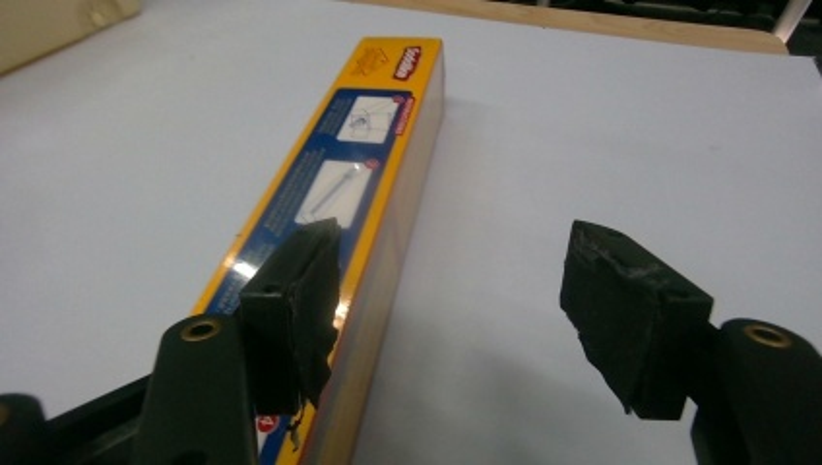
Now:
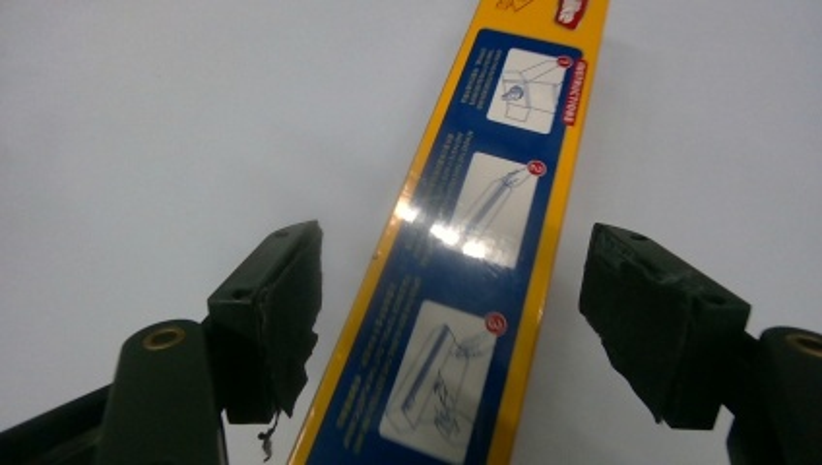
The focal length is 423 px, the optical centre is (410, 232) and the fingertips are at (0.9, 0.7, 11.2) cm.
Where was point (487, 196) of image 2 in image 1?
[332, 186]
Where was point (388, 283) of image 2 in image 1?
[247, 251]
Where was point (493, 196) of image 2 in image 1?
[337, 185]
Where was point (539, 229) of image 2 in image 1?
[371, 201]
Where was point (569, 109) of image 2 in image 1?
[399, 126]
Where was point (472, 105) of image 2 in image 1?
[326, 133]
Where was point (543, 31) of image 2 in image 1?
[383, 84]
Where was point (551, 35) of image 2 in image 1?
[389, 85]
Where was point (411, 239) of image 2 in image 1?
[270, 220]
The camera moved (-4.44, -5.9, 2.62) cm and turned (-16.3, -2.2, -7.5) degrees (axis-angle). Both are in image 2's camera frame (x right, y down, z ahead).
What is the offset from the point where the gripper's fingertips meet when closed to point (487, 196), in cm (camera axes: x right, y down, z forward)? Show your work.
Same point in image 1: (332, 186)
Lens distortion: small
Without the rotation = (332, 186) rotated by (16.3, 2.2, 7.5) degrees = (359, 48)
Disparity in y = 48 - 196 = -148 px
Pixels from centre = 48 - 232 = -184 px
Depth = (focal length · move down - pixels from centre · move ahead) / disparity = (423 · (-5.9) - (-184) · 2.62) / (-148) = (-2495.7 - (-482.08)) / (-148) = -2013.62 / (-148) = 13.6 cm
Right of the camera = (x - centre x) · depth / focal length = (487 - 410) · 13.6 / 423 = 2.5 cm
Down from the camera = (y - centre y) · depth / focal length = (196 - 232) · 13.6 / 423 = -1.2 cm
Offset = (right, down, depth) - fingertips = (2.5, -1.2, 13.6) - (0.9, 0.7, 11.2) = (1.6, -1.9, 2.4) cm
Would the fingertips close on that exact spot? no
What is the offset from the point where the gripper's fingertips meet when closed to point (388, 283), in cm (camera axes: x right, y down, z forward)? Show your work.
Same point in image 1: (247, 251)
Lens distortion: small
Without the rotation = (247, 251) rotated by (16.3, 2.2, 7.5) degrees = (267, 108)
Disparity in y = 108 - 283 = -175 px
Pixels from centre = 108 - 232 = -124 px
Depth = (focal length · move down - pixels from centre · move ahead) / disparity = (423 · (-5.9) - (-124) · 2.62) / (-175) = (-2495.7 - (-324.88)) / (-175) = -2170.82 / (-175) = 12.4 cm
Right of the camera = (x - centre x) · depth / focal length = (388 - 410) · 12.4 / 423 = -0.6 cm
Down from the camera = (y - centre y) · depth / focal length = (283 - 232) · 12.4 / 423 = 1.5 cm
Offset = (right, down, depth) - fingertips = (-0.6, 1.5, 12.4) - (0.9, 0.7, 11.2) = (-1.5, 0.8, 1.2) cm
Would the fingertips close on that exact spot? maybe
